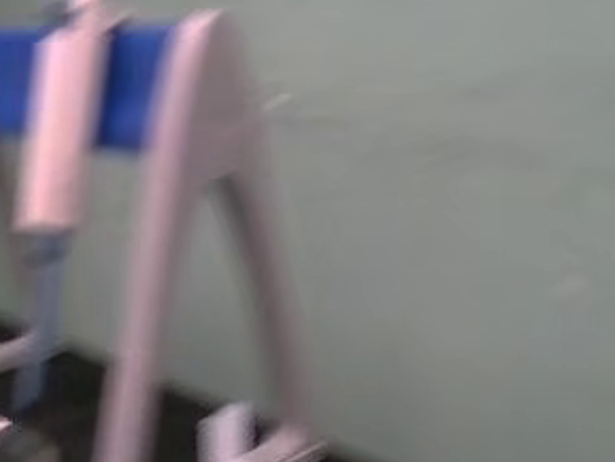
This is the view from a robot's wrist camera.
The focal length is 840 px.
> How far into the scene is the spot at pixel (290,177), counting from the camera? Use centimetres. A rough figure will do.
87 cm
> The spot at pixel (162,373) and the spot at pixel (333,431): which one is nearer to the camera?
the spot at pixel (333,431)
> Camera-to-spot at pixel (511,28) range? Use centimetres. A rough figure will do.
70 cm
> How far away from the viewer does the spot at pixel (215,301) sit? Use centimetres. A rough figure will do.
96 cm
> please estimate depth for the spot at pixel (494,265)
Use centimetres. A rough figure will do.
75 cm
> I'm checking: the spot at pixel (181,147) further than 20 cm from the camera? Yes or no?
yes
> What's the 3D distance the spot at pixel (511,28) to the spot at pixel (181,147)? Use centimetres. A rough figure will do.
39 cm
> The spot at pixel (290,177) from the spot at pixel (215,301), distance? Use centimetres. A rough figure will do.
18 cm
